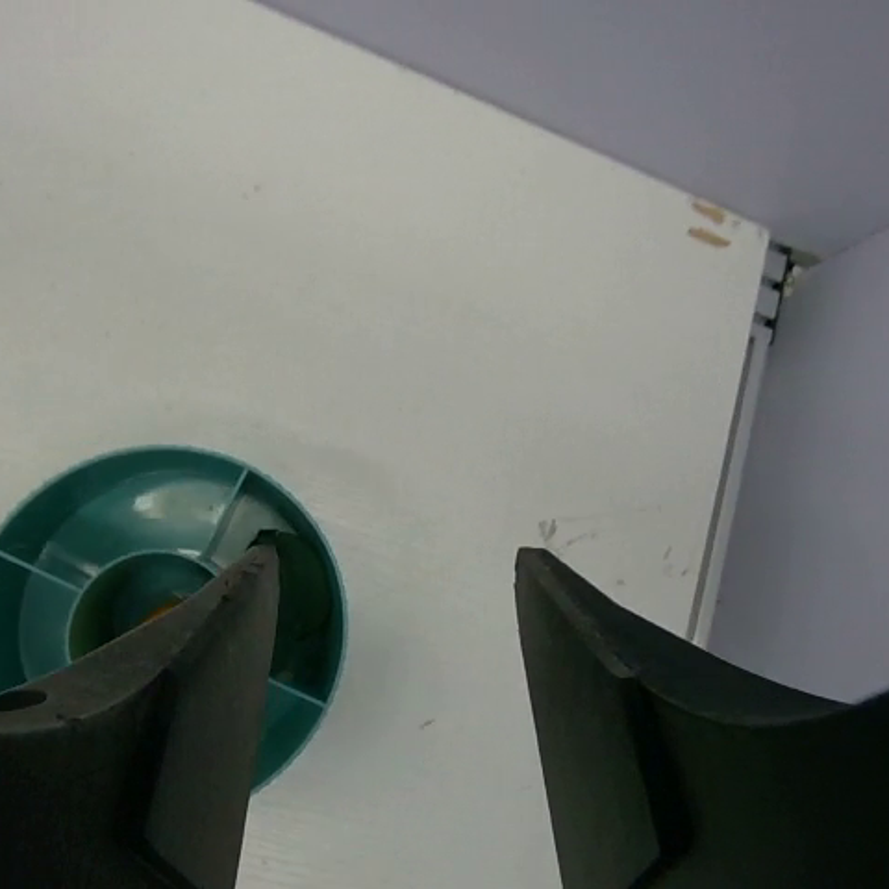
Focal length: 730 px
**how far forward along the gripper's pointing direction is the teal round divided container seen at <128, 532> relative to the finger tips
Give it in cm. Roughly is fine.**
Approximately 13 centimeters.

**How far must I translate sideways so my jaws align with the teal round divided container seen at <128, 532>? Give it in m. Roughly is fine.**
Something like 0.13 meters left.

